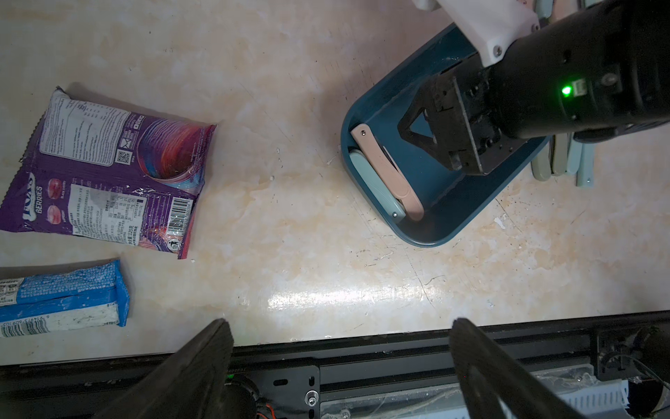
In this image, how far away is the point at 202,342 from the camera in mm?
86

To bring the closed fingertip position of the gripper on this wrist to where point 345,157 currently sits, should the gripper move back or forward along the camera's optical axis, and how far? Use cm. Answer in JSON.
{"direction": "forward", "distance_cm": 12.7}

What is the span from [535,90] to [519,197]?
26.4 centimetres

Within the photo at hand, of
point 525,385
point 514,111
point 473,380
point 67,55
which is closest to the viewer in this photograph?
point 525,385

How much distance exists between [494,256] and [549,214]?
109 millimetres

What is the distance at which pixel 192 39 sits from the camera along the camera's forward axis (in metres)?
0.26

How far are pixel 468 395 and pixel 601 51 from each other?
5.61 inches

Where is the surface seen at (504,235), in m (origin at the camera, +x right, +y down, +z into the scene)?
(0.234, 0.041, 0.328)

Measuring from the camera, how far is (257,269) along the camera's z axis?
0.27m

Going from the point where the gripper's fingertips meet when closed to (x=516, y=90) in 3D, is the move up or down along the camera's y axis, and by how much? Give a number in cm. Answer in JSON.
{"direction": "up", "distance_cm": 11.1}

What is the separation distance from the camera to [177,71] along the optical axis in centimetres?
25.8

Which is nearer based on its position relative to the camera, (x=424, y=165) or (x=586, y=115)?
(x=586, y=115)

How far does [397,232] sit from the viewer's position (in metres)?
0.23

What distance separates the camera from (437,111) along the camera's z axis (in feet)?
0.53

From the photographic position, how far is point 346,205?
28.8 cm

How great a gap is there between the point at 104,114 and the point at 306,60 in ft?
0.69

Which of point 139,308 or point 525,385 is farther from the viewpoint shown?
point 139,308

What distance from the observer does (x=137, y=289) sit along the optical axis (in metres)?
0.25

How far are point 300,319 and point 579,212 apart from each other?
43.2 cm

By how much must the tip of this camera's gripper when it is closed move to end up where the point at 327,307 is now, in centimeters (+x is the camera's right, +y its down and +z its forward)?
(-1.1, 6.7, 18.8)

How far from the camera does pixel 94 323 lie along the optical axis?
0.756ft

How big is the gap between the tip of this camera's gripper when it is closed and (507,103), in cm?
15.3

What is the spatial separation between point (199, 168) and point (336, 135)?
0.16m

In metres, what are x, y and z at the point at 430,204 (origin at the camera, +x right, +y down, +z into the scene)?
(0.120, 0.000, 0.301)

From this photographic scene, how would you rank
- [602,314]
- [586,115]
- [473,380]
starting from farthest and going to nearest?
1. [602,314]
2. [586,115]
3. [473,380]

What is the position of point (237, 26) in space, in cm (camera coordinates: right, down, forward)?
(-11.5, -19.0, 26.9)
